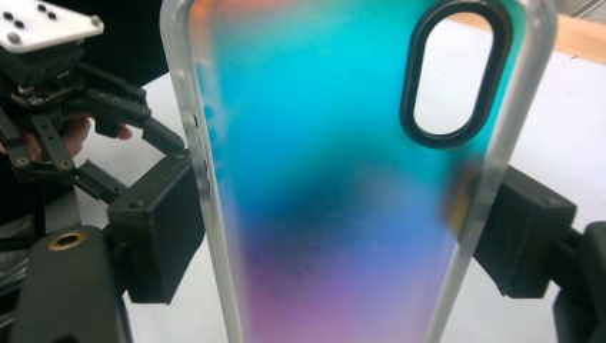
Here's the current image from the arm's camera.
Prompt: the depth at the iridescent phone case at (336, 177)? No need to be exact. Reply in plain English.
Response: Maybe 8 cm.

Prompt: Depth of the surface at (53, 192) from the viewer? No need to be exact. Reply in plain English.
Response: The surface at (53, 192) sits about 120 cm away.

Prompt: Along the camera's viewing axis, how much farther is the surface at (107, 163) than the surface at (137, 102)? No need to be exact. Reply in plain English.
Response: by 11 cm

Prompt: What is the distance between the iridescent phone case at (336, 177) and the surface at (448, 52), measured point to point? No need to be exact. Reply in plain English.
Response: It's about 36 cm.

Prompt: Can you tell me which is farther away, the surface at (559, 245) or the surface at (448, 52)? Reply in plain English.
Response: The surface at (448, 52).

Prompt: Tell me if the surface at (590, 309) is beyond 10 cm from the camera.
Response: no

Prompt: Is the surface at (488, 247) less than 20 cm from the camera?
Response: yes

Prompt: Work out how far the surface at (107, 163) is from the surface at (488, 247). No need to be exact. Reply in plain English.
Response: About 41 cm, straight-line.

